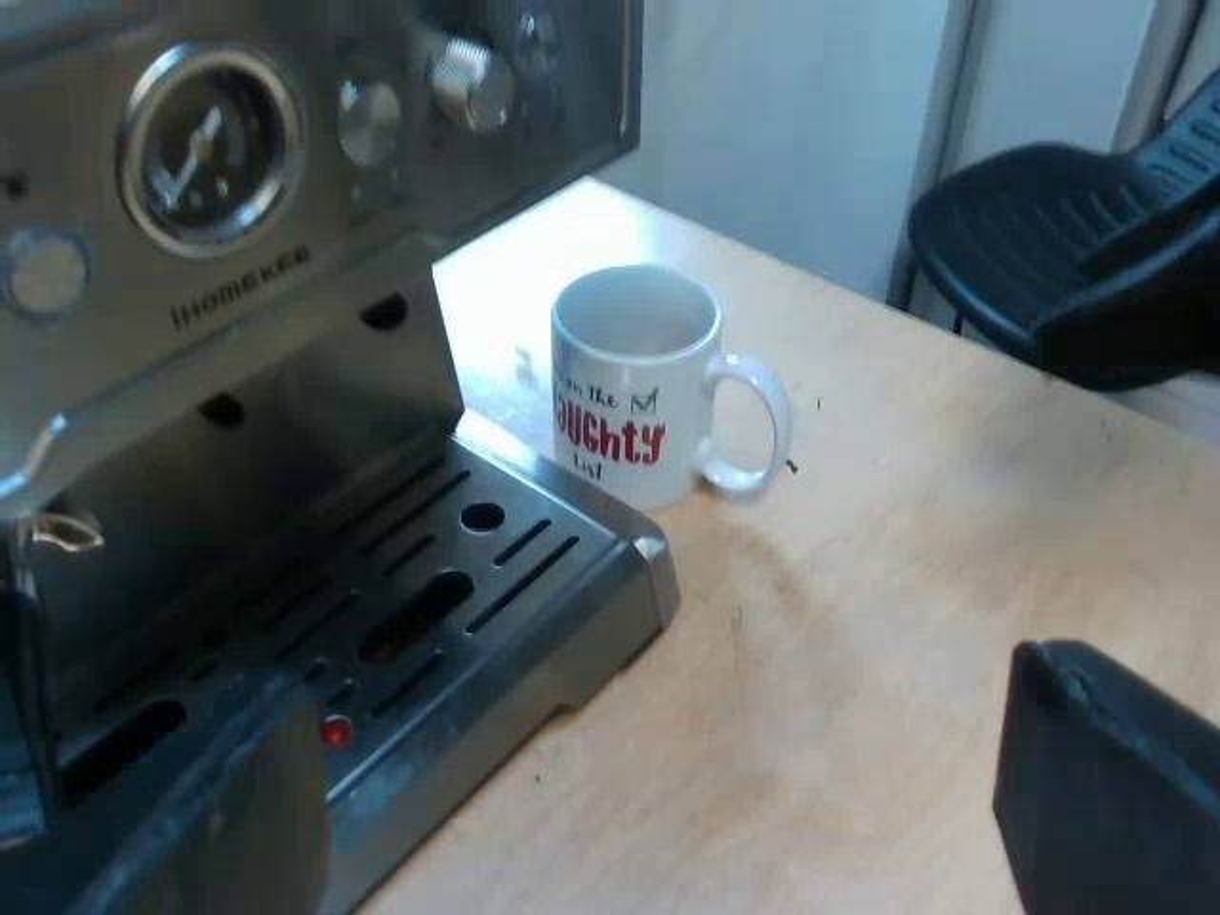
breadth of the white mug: 4 inches
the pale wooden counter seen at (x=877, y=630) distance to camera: 21 inches
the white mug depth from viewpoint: 20 inches
